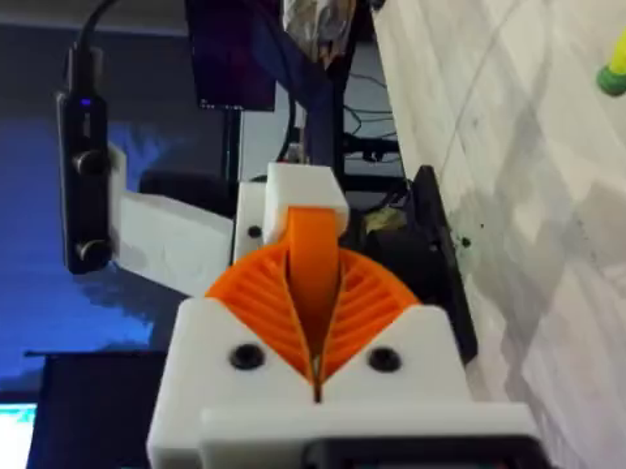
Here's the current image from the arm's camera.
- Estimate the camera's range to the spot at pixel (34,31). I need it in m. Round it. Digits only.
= 2.85
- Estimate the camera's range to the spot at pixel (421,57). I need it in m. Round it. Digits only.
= 0.52
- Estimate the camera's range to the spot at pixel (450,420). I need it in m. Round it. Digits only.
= 0.11
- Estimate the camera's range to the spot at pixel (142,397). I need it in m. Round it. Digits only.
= 1.78
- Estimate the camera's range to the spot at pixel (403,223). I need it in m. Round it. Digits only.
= 0.55
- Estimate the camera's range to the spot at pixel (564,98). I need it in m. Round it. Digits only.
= 0.29
